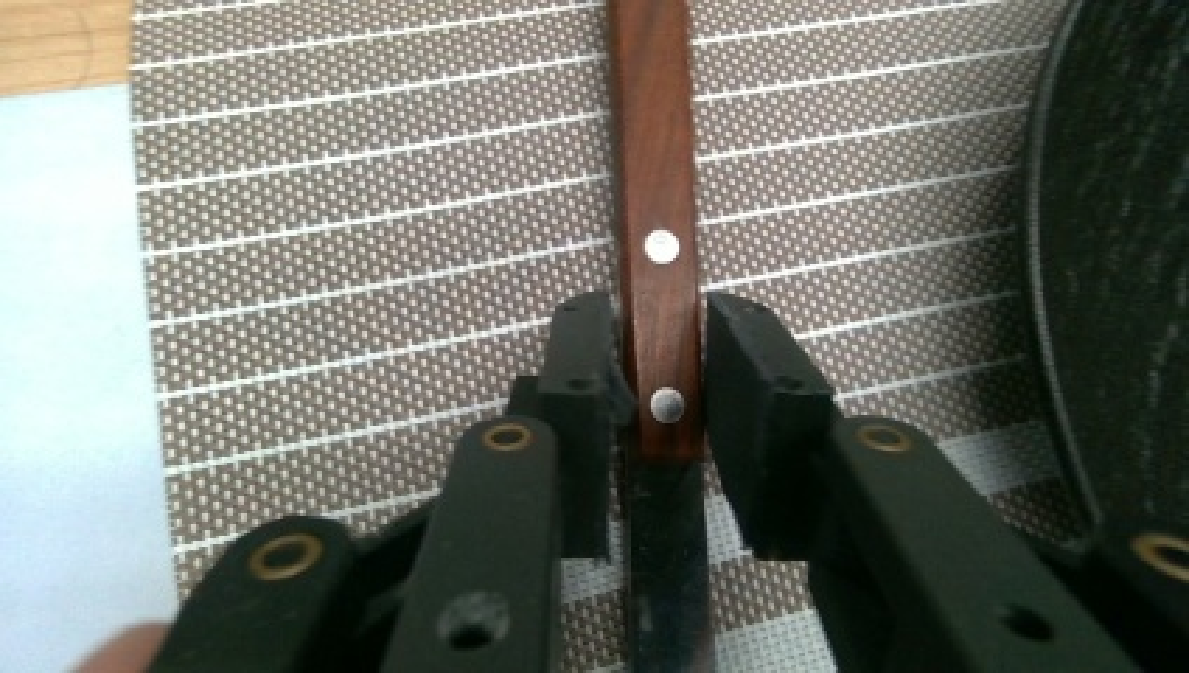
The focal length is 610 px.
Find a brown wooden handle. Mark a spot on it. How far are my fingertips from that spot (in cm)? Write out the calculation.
Where the fingertips would meet: pixel (649, 347), depth ≈ 11.2 cm
Brown wooden handle: pixel (649, 326), depth ≈ 9.5 cm
Ahead = object depth − fingertip depth = 9.5 − 11.2 = -1.7 cm
Right of the fingertips ≈ -0.1 cm
Down from the fingertips ≈ -0.4 cm
Straight-line distance = √(ahead² + right² + down²) = √((-1.7)² + (-0.1)² + (-0.4)²) = 1.7 cm
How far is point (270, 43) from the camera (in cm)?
11.9
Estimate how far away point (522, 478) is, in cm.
6.2
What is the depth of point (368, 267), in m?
0.112
